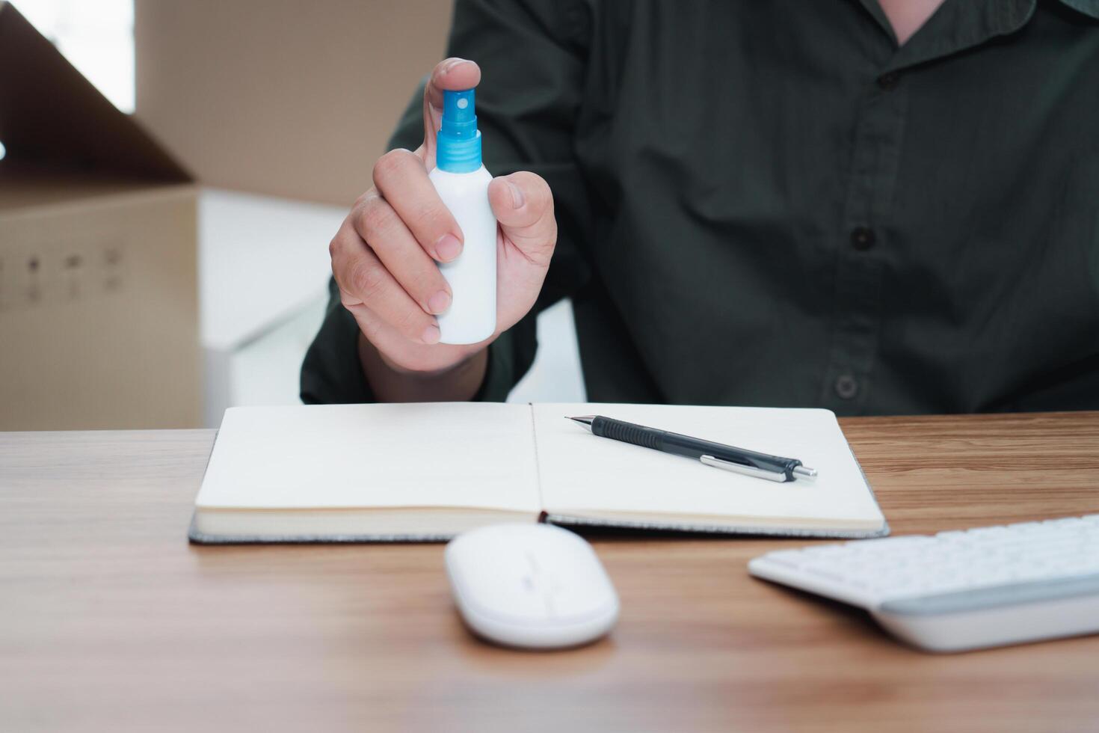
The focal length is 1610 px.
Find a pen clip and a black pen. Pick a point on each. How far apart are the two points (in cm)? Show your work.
Pen clip: pixel (743, 468), depth ≈ 72.5 cm
Black pen: pixel (699, 449), depth ≈ 73.6 cm
Difference across the image ≈ 2.1 cm
Depth difference = 73.6 - 72.5 = 1.1 cm
Total distance = √(difference across the image² + depth difference²) = √(2.1² + 1.1²) = 2.4 cm
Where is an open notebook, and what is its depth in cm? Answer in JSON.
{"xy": [514, 473], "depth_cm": 71.1}
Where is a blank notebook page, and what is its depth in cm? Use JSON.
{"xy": [696, 484], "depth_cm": 71.3}
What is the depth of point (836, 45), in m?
0.964
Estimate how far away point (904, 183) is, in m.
0.966
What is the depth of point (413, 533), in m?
0.681
